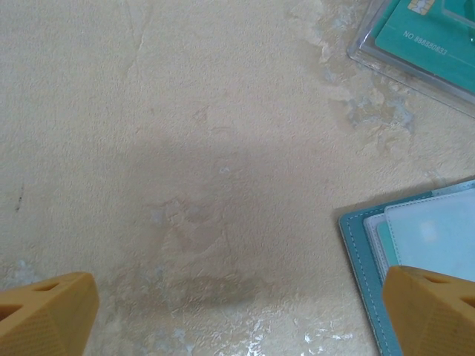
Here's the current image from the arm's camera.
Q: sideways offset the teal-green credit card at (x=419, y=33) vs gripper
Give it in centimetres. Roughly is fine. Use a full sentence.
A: To line the gripper up with the teal-green credit card at (x=419, y=33), it needs to move 11 centimetres to the right.
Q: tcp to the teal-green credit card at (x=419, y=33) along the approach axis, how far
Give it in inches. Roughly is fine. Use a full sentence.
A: The forward offset of the teal-green credit card at (x=419, y=33) from the gripper's fingertips along the gripper's axis is 5 inches.
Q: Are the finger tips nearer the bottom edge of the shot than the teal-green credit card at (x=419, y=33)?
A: Yes.
